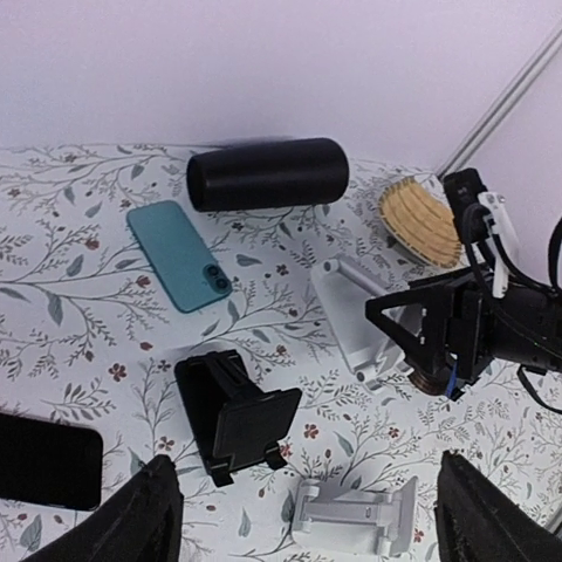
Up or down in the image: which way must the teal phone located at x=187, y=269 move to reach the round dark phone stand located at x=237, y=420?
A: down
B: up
A: down
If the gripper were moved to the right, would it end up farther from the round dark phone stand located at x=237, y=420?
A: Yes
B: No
A: Yes
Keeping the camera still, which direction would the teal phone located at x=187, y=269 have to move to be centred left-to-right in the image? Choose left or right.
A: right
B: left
A: right
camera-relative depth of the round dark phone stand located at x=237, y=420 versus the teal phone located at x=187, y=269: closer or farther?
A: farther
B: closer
B: closer
